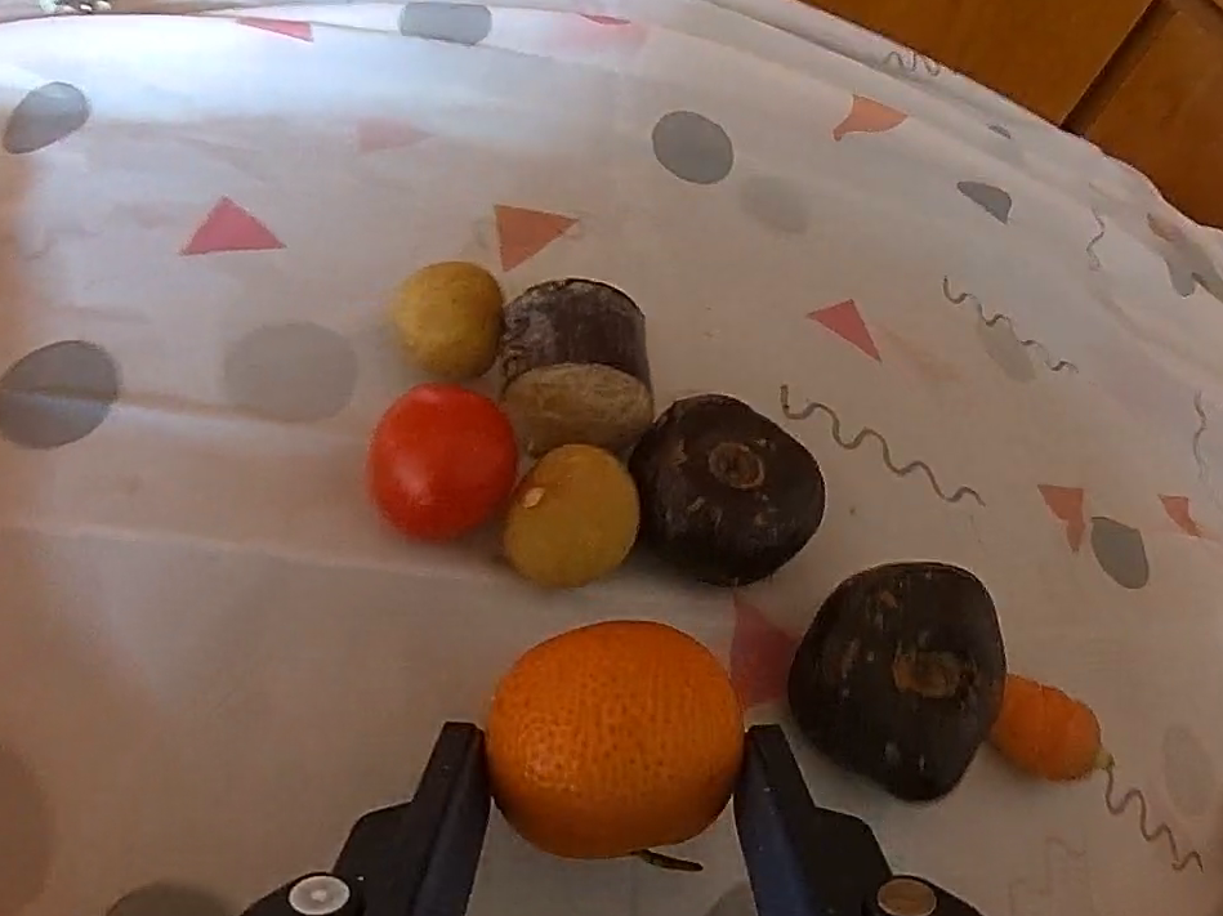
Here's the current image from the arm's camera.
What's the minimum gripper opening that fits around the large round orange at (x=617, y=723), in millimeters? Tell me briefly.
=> roughly 36 millimetres
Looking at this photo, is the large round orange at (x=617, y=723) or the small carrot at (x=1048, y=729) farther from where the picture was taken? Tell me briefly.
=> Probably the small carrot.
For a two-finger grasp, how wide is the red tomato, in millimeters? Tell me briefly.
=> Maybe 28 millimetres.
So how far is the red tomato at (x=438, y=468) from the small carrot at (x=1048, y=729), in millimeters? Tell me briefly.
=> Around 147 millimetres.
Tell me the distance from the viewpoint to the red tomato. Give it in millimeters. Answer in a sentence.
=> It's about 143 millimetres away.
